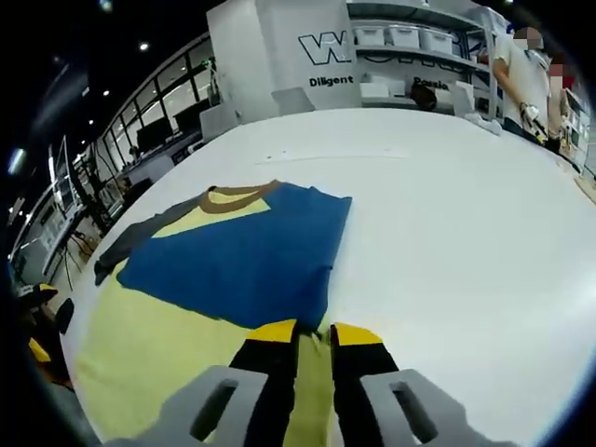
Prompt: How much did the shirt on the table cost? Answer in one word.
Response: Unknown

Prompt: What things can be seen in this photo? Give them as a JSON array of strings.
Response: ["blue and yellow garment", "white table", "black gripper fingers with yellow tips", "shelving unit", "storage bins", "people in the background", "wall with lettering", "windows"]

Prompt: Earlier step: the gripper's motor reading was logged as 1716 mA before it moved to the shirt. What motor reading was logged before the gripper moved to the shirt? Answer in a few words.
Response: 1716 mA

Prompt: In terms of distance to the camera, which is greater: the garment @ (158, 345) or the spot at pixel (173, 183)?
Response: The spot at pixel (173, 183).

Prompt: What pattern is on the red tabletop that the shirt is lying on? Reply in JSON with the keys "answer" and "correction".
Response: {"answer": null, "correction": "The tabletop is white and plain, not red."}

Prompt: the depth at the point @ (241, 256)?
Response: 18 centimetres.

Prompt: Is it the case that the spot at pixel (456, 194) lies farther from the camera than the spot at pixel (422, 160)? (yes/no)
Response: No.

